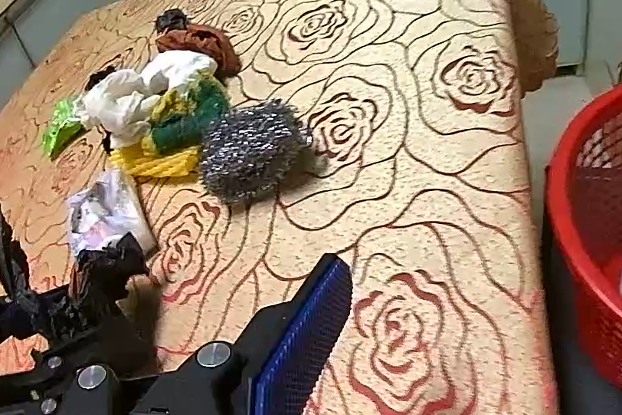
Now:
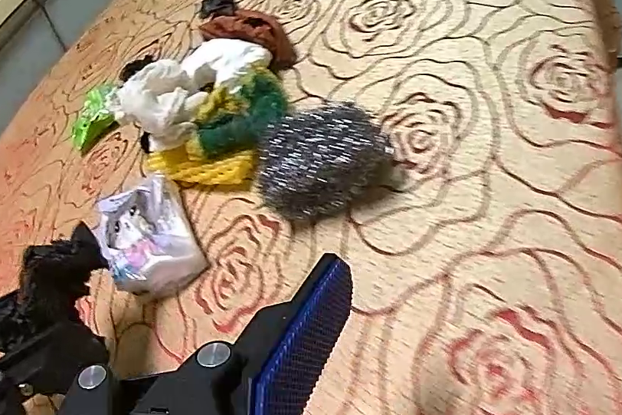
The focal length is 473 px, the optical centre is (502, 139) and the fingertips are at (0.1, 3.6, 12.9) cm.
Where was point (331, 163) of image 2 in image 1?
[258, 150]
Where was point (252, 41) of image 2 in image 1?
[200, 51]
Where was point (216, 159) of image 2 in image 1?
[166, 154]
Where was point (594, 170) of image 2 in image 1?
[491, 153]
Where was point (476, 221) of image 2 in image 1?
[383, 199]
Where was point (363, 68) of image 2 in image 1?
[297, 73]
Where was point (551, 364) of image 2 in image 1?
[441, 321]
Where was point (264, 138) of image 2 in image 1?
[207, 134]
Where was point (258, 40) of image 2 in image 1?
[206, 50]
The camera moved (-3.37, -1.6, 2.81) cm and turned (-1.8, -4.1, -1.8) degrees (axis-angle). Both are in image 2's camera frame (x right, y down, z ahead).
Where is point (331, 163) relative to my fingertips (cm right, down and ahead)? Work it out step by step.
In image 1: (258, 150)
Lens distortion: noticeable, but triangulation still works here
Corrected for the turn = (258, 150) rotated by (1.8, 4.1, 1.8) degrees = (299, 128)
Disparity in y = 128 − 163 = -35 px
Pixels from centre = 128 − 139 = -11 px
Depth = (focal length × move down − pixels from centre × move ahead) ÷ disparity = (473 × (-1.6) − (-11) × 2.81) ÷ (-35) = (-756.8 − (-30.91)) ÷ (-35) = -725.89 ÷ (-35) = 20.7 cm
Right of the camera ≈ -7.9 cm
Down from the camera ≈ 1.1 cm
Offset = (right, down, depth) − fingertips = (-7.9, 1.1, 20.7) − (0.1, 3.6, 12.9) = (-8.0, -2.5, 7.8) cm
Would the fingertips close on that exact spot? no
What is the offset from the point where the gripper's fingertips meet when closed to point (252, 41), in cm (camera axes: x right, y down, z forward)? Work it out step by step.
In image 1: (200, 51)
Lens distortion: too large to triangulate
Depth ≈ 29.1 cm
Right of the camera ≈ -17.4 cm
Down from the camera ≈ -6.8 cm
Offset = (right, down, depth) − fingertips = (-17.4, -6.8, 29.1) − (0.1, 3.6, 12.9) = (-17.5, -10.4, 16.2) cm
Would the fingertips close on that exact spot? no
